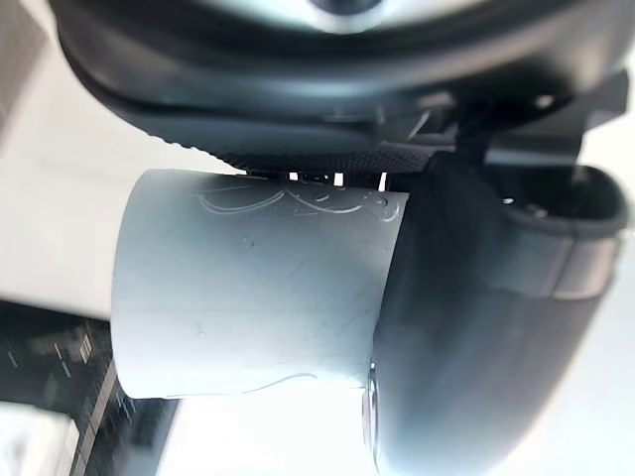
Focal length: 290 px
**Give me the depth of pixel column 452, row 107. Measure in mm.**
Pixel column 452, row 107 sits about 49 millimeters away.

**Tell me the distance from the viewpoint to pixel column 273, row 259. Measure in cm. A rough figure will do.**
Close to 8 centimeters.

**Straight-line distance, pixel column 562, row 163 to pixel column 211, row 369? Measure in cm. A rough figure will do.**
9 centimeters or so.

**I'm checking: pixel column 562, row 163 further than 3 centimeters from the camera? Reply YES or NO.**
YES

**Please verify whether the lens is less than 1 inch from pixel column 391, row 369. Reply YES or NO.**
NO

